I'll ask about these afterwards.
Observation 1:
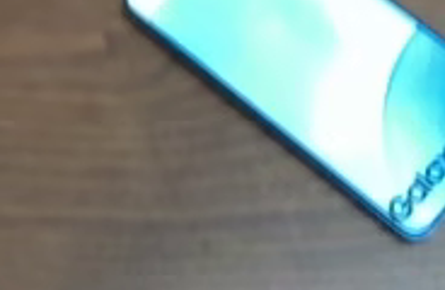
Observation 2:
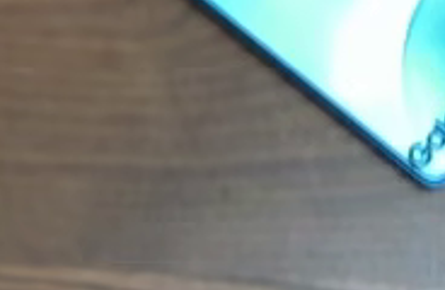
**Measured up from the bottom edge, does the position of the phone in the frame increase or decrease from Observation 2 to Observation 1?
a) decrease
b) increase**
a) decrease

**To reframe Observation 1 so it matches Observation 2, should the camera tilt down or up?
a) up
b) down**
b) down

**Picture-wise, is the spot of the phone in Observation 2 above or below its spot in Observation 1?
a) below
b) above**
b) above

